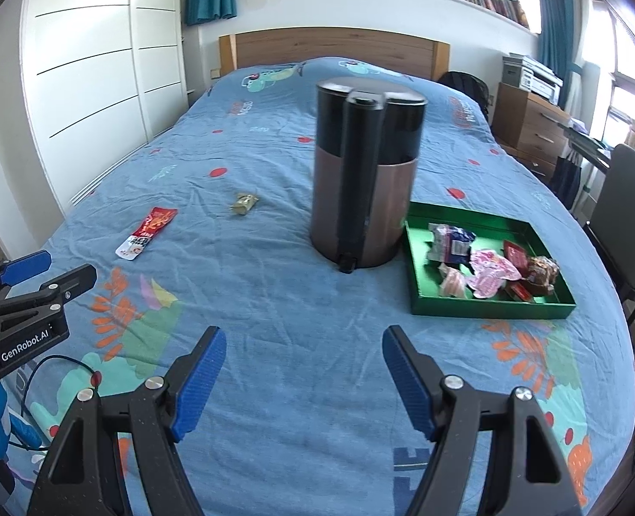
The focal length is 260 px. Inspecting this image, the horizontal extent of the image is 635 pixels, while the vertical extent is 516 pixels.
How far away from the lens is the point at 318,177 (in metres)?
0.324

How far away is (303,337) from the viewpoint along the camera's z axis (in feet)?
0.904

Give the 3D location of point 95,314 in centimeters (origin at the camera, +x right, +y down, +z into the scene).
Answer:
(-32.4, 8.3, 27.7)

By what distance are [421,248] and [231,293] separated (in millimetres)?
288

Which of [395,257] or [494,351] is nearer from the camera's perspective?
[494,351]

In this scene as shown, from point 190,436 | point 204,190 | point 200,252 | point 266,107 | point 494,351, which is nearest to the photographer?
point 190,436

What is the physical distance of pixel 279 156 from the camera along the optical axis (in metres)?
0.615

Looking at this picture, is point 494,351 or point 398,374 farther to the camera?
point 494,351

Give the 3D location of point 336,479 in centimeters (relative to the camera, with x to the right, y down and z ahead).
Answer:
(2.0, 19.2, 16.9)

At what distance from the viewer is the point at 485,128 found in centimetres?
92.6

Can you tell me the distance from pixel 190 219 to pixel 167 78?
60.59 inches

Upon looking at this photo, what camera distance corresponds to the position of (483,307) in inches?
10.88

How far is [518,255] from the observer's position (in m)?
0.363

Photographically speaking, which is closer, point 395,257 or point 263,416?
point 263,416

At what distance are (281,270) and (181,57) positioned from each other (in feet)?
6.304

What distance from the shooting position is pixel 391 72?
41.32 inches

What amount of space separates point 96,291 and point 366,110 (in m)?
0.442

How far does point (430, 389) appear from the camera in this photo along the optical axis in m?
0.069

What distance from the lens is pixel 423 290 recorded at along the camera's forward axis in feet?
1.072

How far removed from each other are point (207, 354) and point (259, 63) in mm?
1926

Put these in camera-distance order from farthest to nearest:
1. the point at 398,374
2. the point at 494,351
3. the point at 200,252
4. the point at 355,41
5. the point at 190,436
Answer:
the point at 355,41, the point at 200,252, the point at 494,351, the point at 190,436, the point at 398,374

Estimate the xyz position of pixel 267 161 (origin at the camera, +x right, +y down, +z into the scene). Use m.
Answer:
(-0.117, -0.230, 0.589)

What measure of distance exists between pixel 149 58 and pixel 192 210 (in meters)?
1.406
